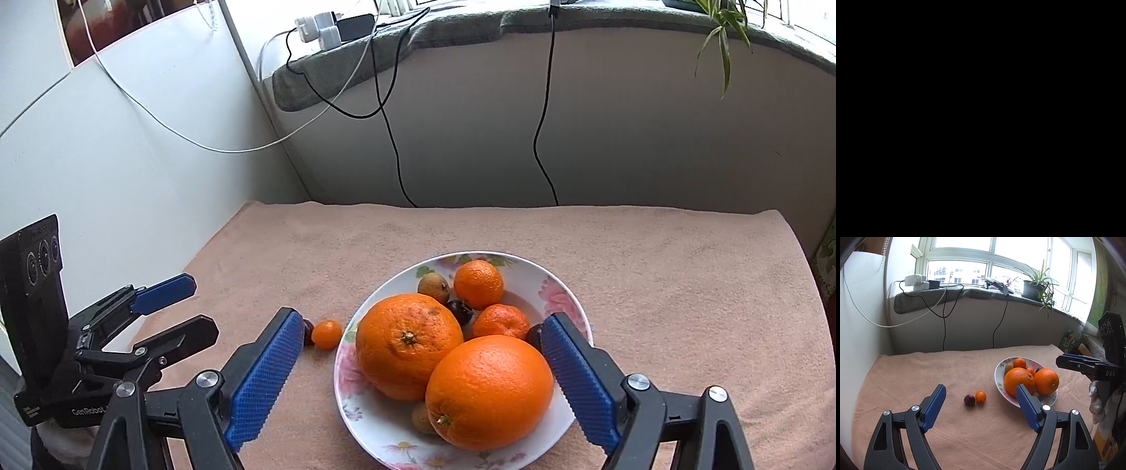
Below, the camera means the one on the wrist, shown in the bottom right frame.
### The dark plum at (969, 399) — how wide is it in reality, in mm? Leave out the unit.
23

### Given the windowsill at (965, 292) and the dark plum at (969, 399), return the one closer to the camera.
dark plum

